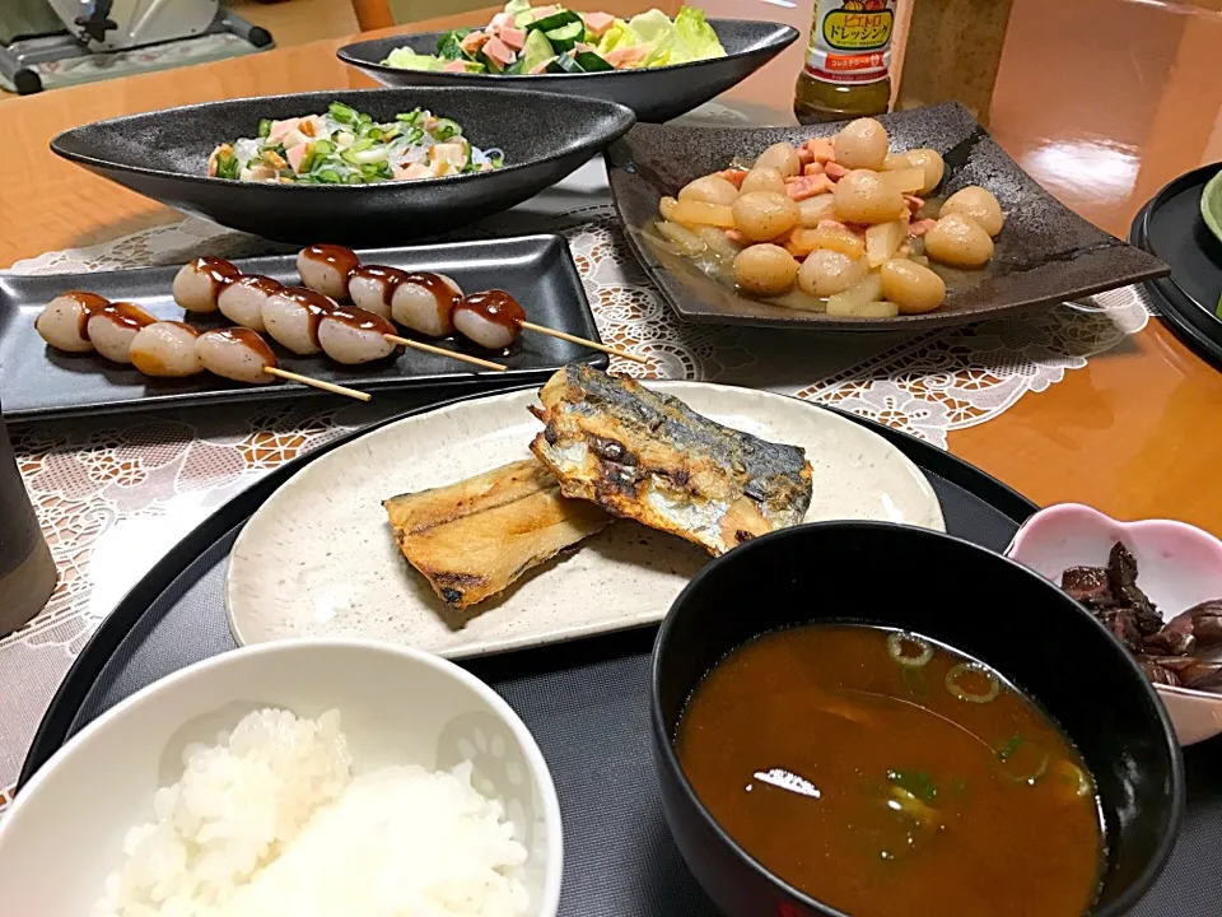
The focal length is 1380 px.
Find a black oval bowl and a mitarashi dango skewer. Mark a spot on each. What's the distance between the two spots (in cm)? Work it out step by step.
Black oval bowl: at (351, 209), depth ≈ 60.1 cm
Mitarashi dango skewer: at (427, 301), depth ≈ 55.0 cm
Gap across the image ≈ 6.1 cm
Depth gap = 60.1 - 55.0 = 5.1 cm
Straight-line distance = sqrt(gap across the image^2 + depth gap^2) = sqrt(6.1^2 + 5.1^2) = 8.0 cm
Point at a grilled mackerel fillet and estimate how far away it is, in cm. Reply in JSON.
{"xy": [666, 462], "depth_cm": 44.4}
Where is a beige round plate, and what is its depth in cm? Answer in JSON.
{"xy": [561, 596], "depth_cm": 43.3}
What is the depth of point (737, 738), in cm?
34.7
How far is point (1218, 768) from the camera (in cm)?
38.1
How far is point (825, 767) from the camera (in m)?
0.343
